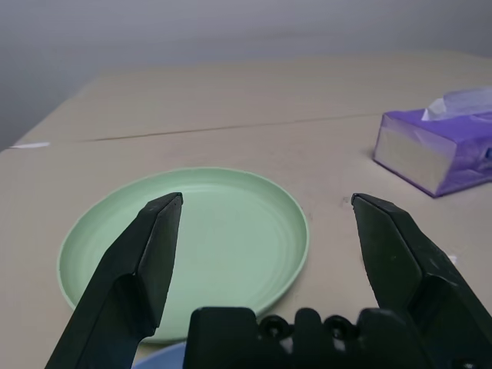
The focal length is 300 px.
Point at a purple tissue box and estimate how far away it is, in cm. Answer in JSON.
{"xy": [443, 157], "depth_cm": 28.5}
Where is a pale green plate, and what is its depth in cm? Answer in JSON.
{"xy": [243, 238], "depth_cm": 25.1}
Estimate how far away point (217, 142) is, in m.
0.437
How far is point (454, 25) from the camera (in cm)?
122.3
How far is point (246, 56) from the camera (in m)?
1.203
